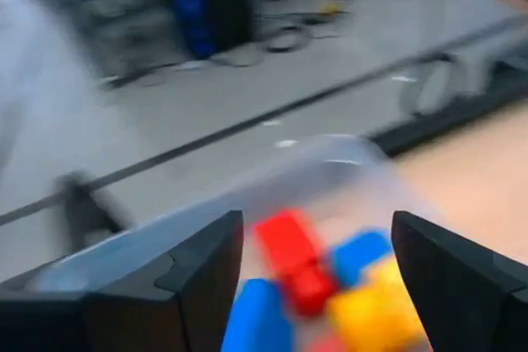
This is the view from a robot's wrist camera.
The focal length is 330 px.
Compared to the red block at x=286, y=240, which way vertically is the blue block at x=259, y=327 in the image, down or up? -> down
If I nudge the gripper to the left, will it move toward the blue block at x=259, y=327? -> Yes
